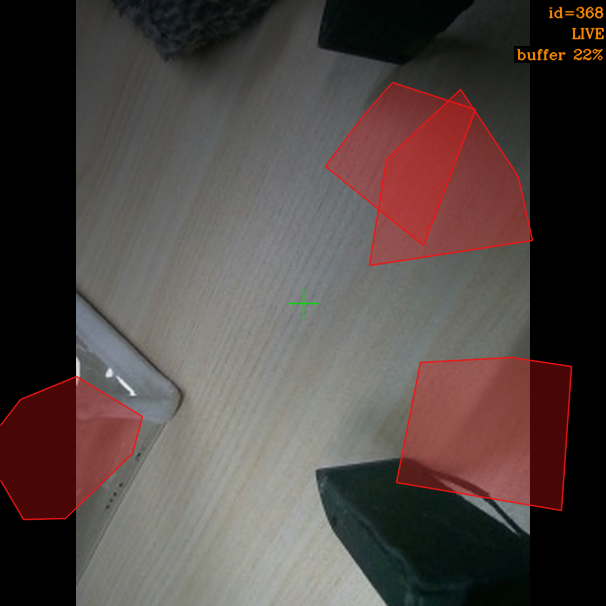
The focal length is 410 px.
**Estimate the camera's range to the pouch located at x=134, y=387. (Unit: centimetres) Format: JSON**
{"estimate_cm": 13.9}

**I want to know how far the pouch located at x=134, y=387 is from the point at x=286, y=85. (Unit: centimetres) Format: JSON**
{"estimate_cm": 10.6}

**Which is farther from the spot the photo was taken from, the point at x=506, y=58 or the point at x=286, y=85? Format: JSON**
{"estimate": "point at x=286, y=85"}

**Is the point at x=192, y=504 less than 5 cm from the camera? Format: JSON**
{"estimate": false}

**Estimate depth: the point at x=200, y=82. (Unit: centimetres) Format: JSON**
{"estimate_cm": 12.4}

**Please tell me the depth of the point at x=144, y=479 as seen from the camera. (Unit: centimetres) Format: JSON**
{"estimate_cm": 13.7}

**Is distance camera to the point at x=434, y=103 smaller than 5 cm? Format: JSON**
{"estimate": false}

